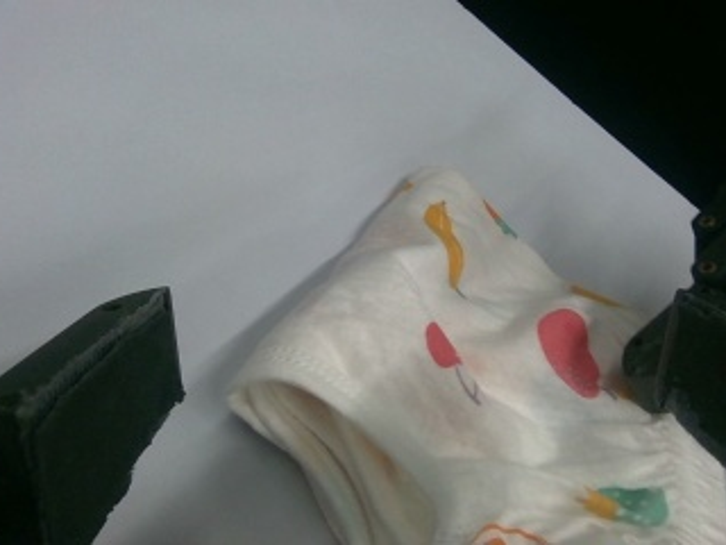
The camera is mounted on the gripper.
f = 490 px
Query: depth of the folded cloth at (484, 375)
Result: About 14.8 cm from the camera.
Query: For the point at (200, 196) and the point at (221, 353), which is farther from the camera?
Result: I think the point at (200, 196).
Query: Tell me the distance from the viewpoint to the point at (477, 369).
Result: It's 14.8 cm away.
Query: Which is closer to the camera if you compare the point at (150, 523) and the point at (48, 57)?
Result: It looks like the point at (150, 523) is nearer.
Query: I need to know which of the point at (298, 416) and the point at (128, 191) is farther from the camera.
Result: the point at (128, 191)
